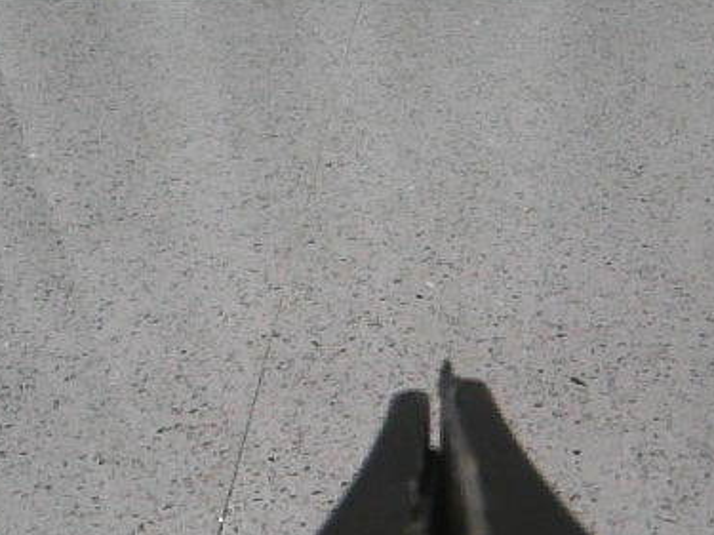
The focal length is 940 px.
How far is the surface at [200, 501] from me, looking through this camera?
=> About 334 mm
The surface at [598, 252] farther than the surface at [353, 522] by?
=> About 332 mm
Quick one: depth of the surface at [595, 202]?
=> About 445 mm
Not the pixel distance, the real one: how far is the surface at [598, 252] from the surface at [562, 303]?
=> About 39 mm
